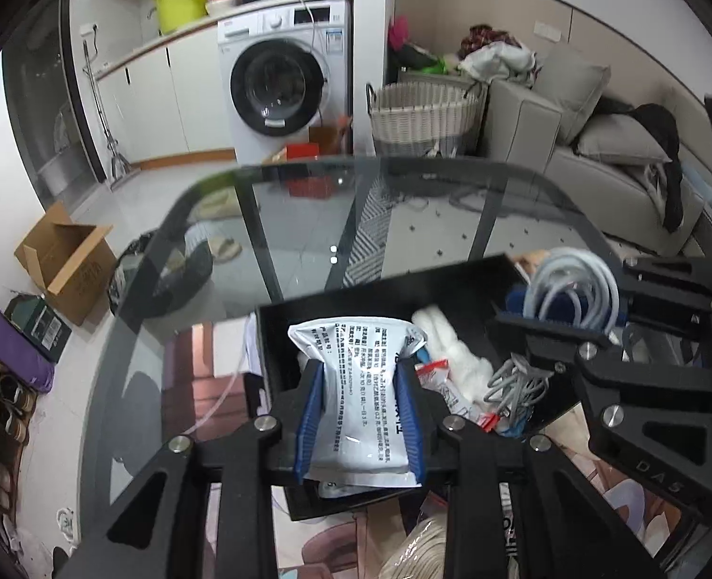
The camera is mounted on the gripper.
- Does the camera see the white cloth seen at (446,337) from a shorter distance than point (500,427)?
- no
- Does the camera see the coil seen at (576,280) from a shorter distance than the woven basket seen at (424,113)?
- yes
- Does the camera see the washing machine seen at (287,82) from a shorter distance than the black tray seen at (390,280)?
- no
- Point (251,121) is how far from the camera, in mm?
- I'd estimate 1126 millimeters.
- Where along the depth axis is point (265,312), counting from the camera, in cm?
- 16.1 centimeters or so.
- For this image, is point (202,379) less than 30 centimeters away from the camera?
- yes
